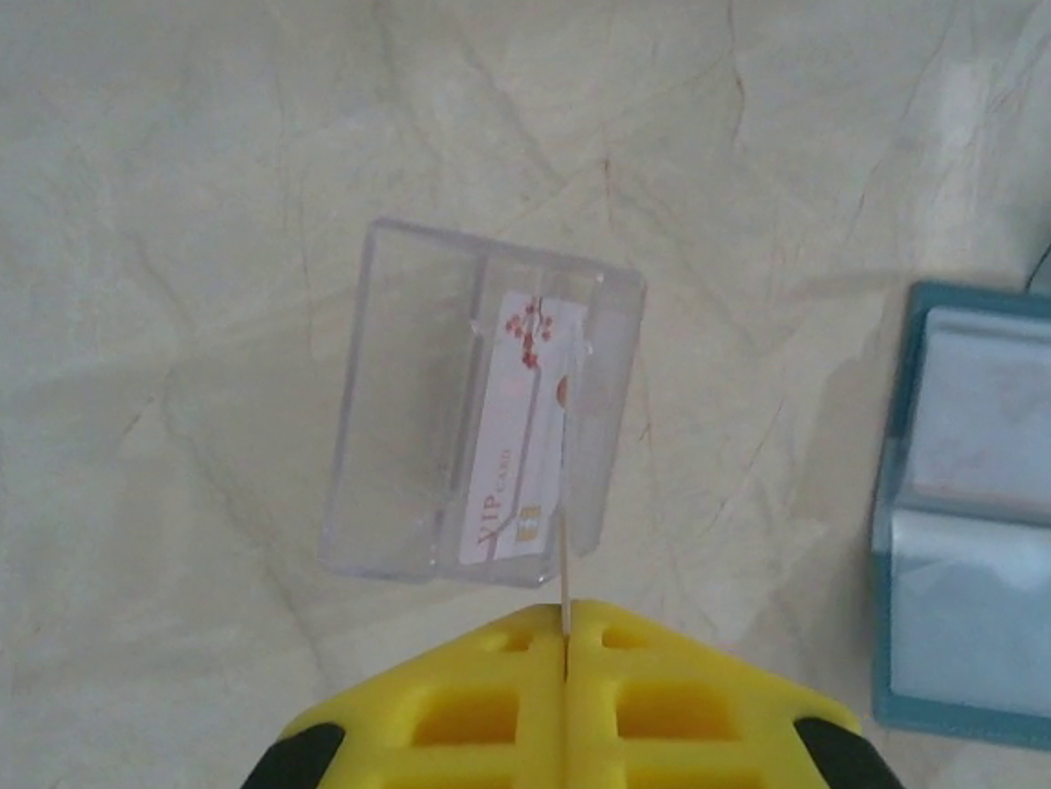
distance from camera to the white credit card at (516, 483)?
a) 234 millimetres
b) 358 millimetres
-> a) 234 millimetres
